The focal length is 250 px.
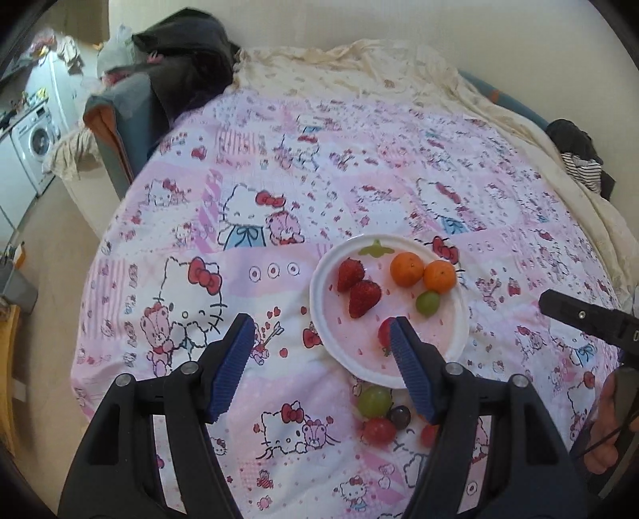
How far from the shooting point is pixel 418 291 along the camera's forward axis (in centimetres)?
30.3

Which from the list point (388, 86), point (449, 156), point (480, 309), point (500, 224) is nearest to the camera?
point (480, 309)

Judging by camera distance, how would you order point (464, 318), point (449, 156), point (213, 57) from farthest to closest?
point (213, 57)
point (449, 156)
point (464, 318)

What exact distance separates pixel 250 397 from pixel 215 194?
272 millimetres

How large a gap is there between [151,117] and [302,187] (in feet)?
1.188

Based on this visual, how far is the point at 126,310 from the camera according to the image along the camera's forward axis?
0.207 metres

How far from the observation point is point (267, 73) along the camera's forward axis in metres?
0.862

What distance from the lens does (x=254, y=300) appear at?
0.264 metres

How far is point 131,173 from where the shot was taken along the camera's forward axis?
0.331 metres

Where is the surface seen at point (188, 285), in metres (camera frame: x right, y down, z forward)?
(-0.143, 0.032, 0.238)

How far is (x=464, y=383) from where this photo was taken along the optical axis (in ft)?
0.207

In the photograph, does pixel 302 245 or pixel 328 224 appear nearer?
pixel 302 245

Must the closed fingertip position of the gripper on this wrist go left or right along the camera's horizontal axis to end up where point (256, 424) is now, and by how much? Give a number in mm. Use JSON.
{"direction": "left", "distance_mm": 57}

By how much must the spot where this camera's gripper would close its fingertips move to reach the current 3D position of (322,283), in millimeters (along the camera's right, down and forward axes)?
(1, -4, 144)

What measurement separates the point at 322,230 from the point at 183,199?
0.667 ft

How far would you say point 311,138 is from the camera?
48.0cm

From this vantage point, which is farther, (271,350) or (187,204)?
(187,204)

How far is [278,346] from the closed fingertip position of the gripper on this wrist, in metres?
0.132

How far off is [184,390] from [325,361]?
0.608 ft

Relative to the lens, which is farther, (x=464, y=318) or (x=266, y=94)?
(x=266, y=94)

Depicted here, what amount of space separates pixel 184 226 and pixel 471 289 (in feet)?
1.298

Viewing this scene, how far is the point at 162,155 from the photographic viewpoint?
0.312 m

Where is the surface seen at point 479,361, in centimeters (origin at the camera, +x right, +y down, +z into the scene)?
(19.9, 13.2, 24.1)

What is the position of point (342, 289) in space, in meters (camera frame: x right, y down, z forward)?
(0.025, 0.038, 0.281)

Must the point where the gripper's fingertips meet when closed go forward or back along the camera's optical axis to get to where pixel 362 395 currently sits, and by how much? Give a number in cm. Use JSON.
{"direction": "forward", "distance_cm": 7.6}

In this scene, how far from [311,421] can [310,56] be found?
4.829 ft

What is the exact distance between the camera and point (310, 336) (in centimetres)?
24.6
